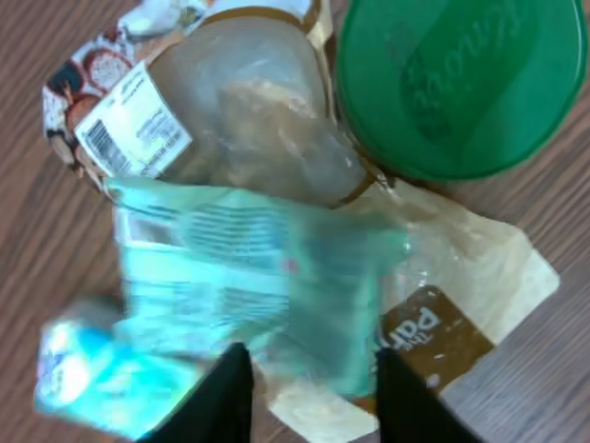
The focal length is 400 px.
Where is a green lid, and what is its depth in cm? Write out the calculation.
Position in the image: (465, 80)
Opposite edges: (336, 91), (579, 91)
Size in the image = 579 - 336 = 243 px
Actual size ≈ 6.6 cm
Depth = focal length × actual size / size in the image = 400 × 6.6 / 243 = 10.9 cm
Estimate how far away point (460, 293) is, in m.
0.163
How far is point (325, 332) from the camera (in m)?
0.155
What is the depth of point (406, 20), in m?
0.106
